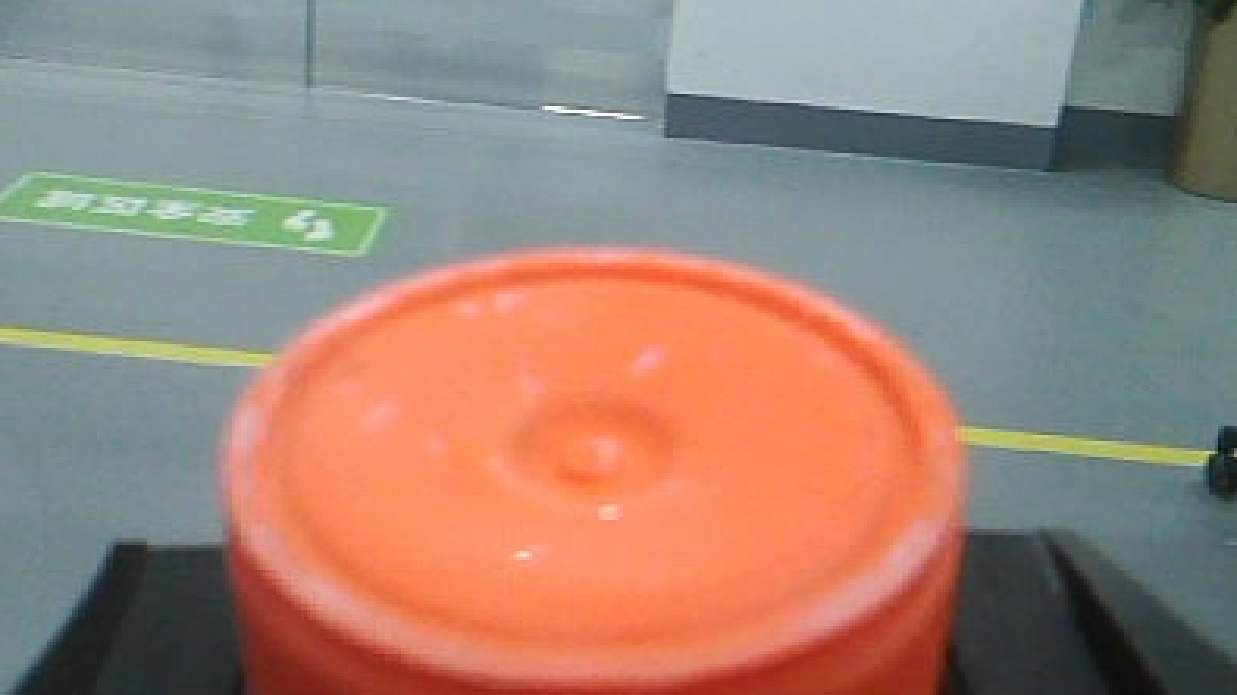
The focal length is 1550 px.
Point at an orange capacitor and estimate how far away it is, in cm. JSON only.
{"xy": [596, 615], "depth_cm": 7.6}
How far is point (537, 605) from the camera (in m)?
0.077
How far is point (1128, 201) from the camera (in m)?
3.754
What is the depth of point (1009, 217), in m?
3.576
